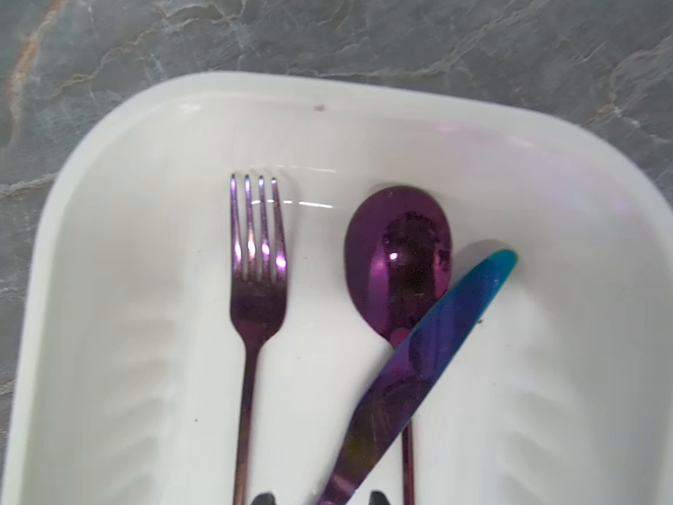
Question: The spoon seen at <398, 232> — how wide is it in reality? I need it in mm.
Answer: 42 mm

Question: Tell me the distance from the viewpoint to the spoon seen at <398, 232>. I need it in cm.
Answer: 13.0 cm

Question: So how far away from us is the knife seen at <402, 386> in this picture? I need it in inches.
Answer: 5.8 in

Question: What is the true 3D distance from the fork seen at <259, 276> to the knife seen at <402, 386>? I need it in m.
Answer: 0.068 m

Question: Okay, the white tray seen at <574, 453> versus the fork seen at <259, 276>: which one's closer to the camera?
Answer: the white tray

